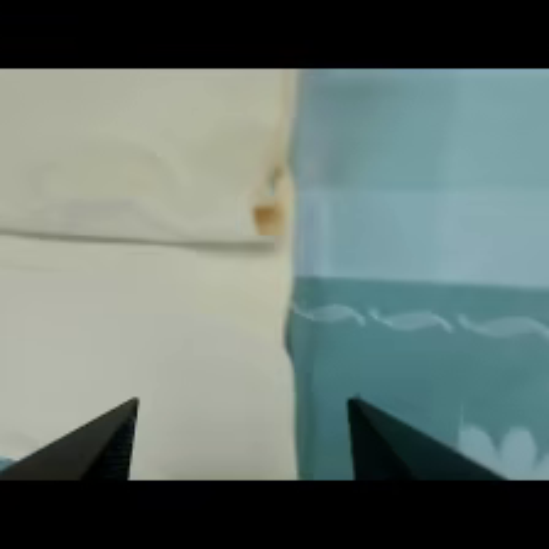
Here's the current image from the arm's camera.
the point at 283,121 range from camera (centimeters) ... 22.7
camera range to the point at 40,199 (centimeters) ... 29.8
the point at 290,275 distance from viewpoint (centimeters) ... 27.0
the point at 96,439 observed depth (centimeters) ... 15.5
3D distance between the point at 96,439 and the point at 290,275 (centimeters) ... 14.1
